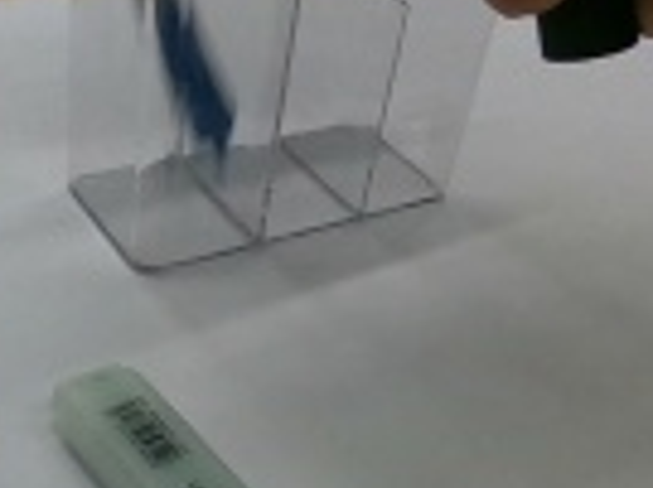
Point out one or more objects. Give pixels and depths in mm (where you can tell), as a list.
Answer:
- pen (191, 70): 289 mm
- clear three-compartment holder (287, 65)

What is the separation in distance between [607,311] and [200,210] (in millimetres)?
138

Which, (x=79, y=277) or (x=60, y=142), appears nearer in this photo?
(x=79, y=277)

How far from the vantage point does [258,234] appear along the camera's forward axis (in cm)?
34.2

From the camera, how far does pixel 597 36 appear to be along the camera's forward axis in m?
0.262

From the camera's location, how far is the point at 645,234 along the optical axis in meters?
0.394

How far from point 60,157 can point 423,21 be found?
0.137 m

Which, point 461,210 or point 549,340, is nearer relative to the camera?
point 549,340

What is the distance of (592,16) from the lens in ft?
0.849

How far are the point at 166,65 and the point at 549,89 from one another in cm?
24.7

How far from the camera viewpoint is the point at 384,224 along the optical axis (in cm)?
37.1

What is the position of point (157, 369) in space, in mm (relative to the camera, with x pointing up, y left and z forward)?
(-35, 47, 291)

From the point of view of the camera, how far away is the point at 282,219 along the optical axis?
345 mm

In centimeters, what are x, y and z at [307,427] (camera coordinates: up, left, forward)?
(-5.0, 0.5, 28.3)

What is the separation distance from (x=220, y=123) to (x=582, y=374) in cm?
13.3

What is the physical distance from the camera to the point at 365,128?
13.44 inches

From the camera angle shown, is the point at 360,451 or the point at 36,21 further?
the point at 36,21

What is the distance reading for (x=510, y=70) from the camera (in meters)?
0.498
